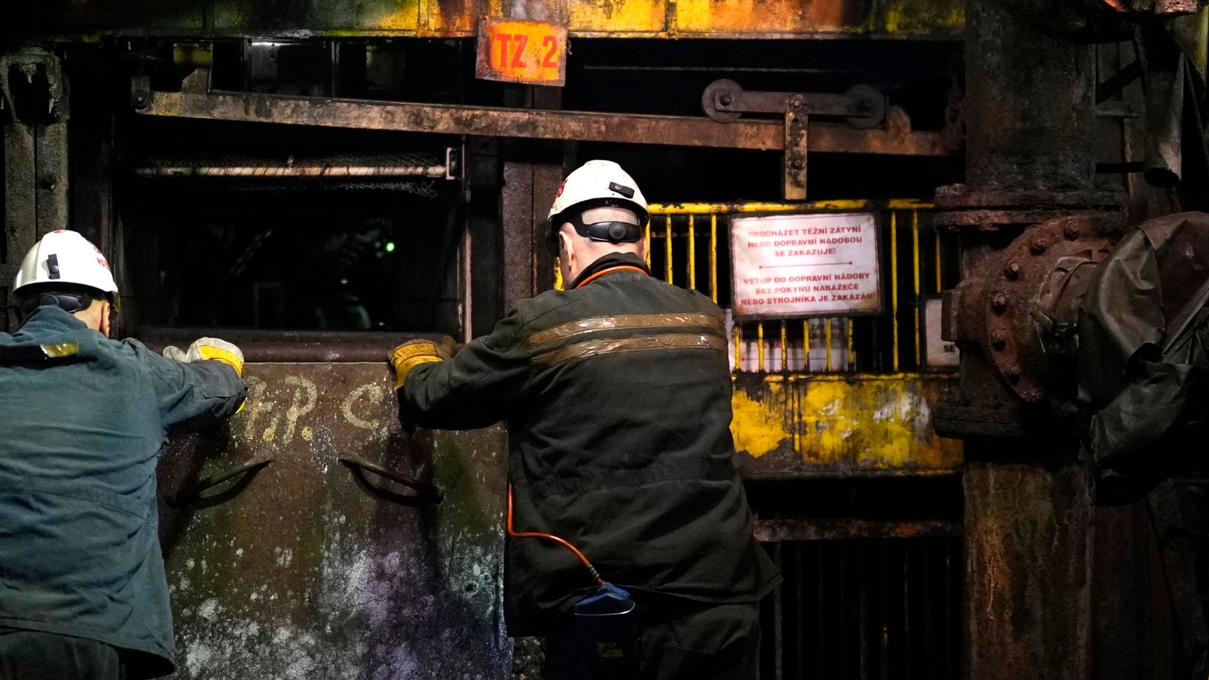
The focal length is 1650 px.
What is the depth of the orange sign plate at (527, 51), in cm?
638.7
